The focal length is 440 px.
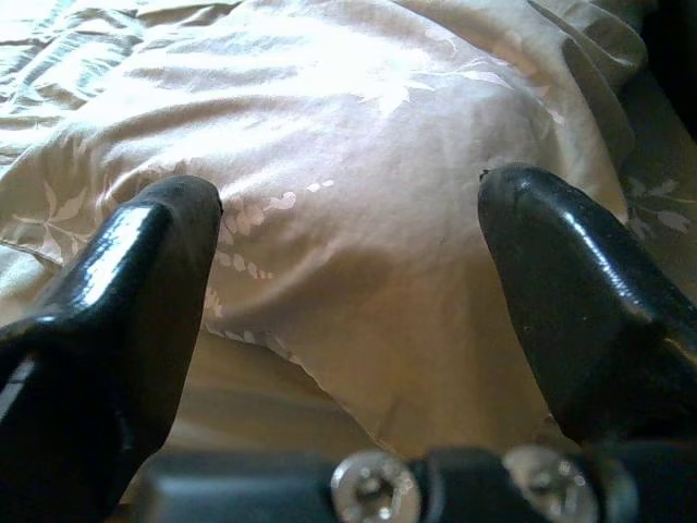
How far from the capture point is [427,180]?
8.73 inches

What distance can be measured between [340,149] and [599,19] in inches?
8.88

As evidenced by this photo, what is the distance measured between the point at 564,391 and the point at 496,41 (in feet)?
0.927

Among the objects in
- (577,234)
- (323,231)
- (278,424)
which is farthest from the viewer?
(278,424)

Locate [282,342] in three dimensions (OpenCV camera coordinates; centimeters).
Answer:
(-3.5, 4.8, 25.3)

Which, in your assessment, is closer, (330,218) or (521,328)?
(521,328)

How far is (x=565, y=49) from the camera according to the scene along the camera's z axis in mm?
262

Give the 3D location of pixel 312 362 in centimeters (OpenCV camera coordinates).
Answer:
(-1.8, 5.7, 24.1)

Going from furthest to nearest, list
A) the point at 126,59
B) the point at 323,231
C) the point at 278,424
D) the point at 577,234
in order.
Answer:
the point at 126,59, the point at 278,424, the point at 323,231, the point at 577,234

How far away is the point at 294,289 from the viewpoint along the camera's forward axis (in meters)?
0.229

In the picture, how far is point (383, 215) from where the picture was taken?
214mm

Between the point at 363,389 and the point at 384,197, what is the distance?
0.320ft

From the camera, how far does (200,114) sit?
0.291 meters

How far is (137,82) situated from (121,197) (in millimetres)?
111

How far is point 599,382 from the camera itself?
6.1cm

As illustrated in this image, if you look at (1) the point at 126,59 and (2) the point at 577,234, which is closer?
(2) the point at 577,234

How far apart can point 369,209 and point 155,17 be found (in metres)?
0.629

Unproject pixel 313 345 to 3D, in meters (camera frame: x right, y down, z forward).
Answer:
(-0.017, 0.047, 0.238)

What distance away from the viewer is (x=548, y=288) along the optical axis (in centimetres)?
7.1

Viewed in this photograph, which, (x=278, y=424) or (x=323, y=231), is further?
(x=278, y=424)

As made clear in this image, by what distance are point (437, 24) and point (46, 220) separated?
1.100ft

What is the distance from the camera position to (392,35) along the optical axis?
1.060 feet

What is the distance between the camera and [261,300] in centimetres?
24.4
